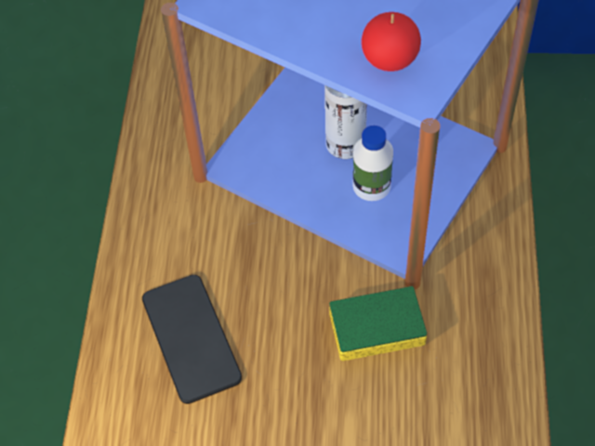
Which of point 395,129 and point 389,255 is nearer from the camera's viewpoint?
point 389,255

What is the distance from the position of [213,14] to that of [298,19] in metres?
0.09

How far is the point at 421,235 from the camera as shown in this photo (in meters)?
1.22

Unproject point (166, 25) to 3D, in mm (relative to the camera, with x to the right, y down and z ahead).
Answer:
(-143, -216, 1174)

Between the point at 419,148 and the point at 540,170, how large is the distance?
1.52m

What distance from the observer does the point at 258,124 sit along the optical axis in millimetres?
1457

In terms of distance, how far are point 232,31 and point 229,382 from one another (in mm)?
405

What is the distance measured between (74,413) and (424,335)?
416 mm

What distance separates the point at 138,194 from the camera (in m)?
1.41

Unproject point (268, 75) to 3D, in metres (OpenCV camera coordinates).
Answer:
(-0.041, -0.208, 1.518)

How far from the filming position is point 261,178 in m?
1.41

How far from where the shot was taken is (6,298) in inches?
94.49

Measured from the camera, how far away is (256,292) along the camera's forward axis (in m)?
1.33

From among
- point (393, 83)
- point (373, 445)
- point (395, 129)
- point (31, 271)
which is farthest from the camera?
point (31, 271)

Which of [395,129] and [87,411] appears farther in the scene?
[395,129]

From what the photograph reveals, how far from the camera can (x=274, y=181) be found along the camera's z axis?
1.41m

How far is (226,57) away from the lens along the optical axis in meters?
1.54

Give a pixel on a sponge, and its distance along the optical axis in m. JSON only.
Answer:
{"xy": [377, 323], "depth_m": 1.265}
